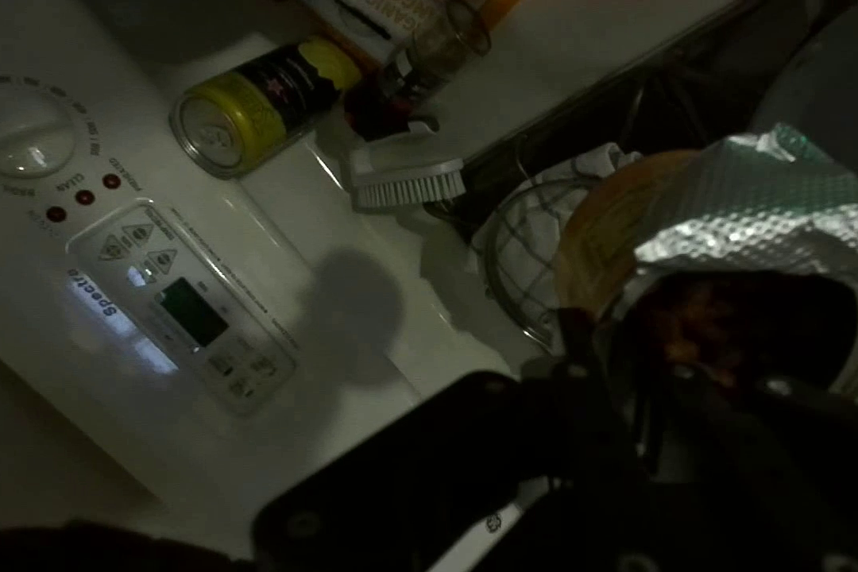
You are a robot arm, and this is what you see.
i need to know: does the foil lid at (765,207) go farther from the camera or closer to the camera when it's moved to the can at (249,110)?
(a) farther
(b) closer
a
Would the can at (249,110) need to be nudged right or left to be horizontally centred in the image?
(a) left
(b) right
b
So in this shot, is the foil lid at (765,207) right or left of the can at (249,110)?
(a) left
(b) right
b
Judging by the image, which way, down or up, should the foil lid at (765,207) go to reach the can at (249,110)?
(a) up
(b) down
a
